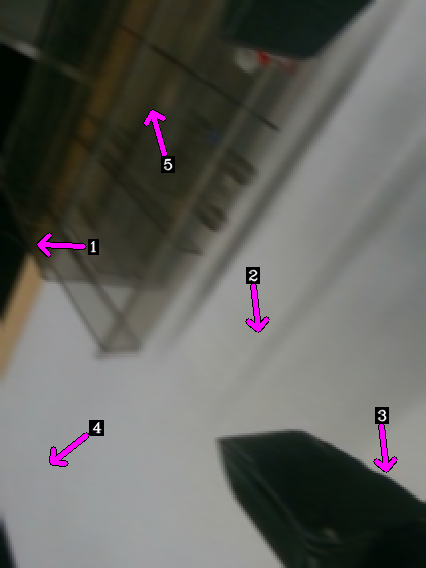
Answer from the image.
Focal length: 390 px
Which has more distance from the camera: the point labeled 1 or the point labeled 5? point labeled 1
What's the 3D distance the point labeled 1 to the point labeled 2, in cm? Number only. 16
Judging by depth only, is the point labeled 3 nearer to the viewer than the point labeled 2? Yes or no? Yes
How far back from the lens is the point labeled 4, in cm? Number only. 43
